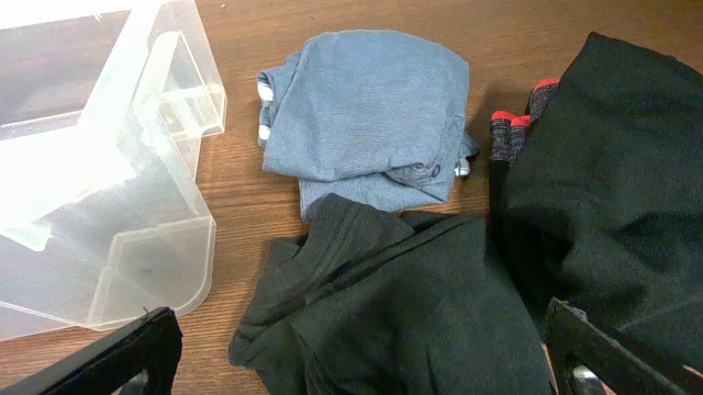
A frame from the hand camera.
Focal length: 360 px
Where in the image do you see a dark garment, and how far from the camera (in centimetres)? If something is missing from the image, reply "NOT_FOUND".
(397, 307), 16.8 centimetres
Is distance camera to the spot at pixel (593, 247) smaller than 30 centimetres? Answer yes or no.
yes
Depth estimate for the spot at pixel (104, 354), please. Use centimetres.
around 6.8 centimetres
